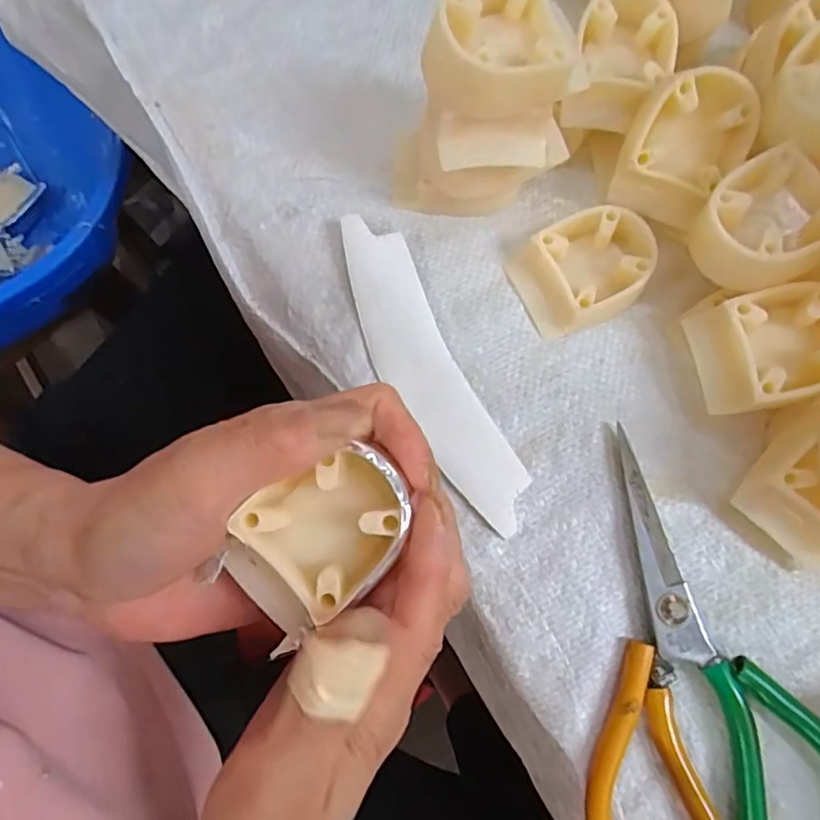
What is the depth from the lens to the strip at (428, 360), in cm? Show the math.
Edges: (343, 218), (512, 536)
Real size across the view: about 16.2 cm
Apparent size = sqrt((512 - 343)^2 + (536 - 218)^2) = 360 px
Focal length: about 590 px
Depth = focal length * real size / apparent size = 590 * 16.2 / 360 = 26.6 cm
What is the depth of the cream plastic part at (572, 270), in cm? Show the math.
Edges: (520, 300), (653, 233)
Real size across the view: about 6.9 cm
Apparent size = sqrt((653 - 520)^2 + (300 - 233)^2) = 149 px
Depth = focal length * real size / apparent size = 590 * 6.9 / 149 = 27.3 cm
